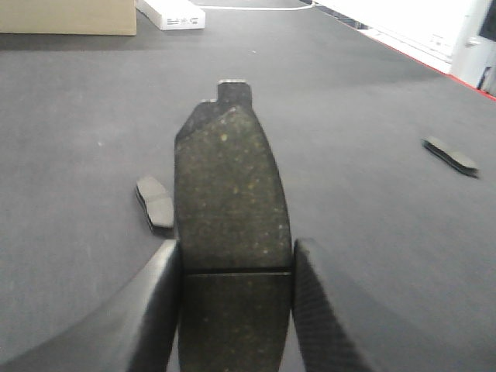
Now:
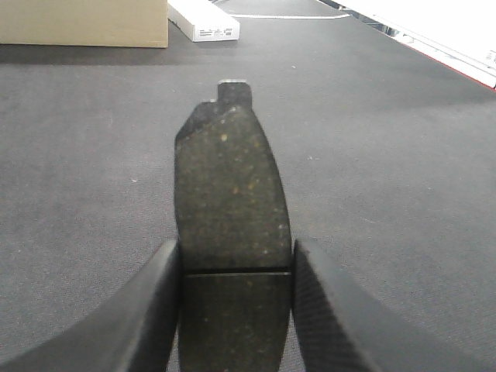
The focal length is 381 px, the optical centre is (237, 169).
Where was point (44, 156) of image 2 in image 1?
[19, 126]
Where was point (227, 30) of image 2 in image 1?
[193, 19]
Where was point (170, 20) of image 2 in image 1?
[139, 10]
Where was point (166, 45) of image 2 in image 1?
[134, 33]
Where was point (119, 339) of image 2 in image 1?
on the gripper
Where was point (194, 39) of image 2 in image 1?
[161, 27]
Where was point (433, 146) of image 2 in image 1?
[371, 115]
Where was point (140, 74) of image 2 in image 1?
[109, 58]
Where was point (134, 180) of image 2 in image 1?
[100, 143]
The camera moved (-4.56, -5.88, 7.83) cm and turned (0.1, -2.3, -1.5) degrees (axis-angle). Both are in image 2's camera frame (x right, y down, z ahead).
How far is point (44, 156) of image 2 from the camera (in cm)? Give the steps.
Same point in image 1: (19, 126)
Lens distortion: small
Corrected for the turn = (19, 126) rotated by (-0.1, 2.3, 1.5) degrees = (40, 122)
Shift in y = 122 - 156 = -34 px
Pixels from centre = 122 - 169 = -47 px
Depth = (focal length * move down - pixels from centre * move ahead) / shift = (381 * (-5.88) - (-47) * 7.83) / (-34) = (-2240.28 - (-368.01)) / (-34) = -1872.27 / (-34) = 55.1 cm
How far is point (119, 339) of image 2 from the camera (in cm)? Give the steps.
Same point in image 1: it moves with the camera, so can't triangulate
Estimated depth ≈ 6.6 cm
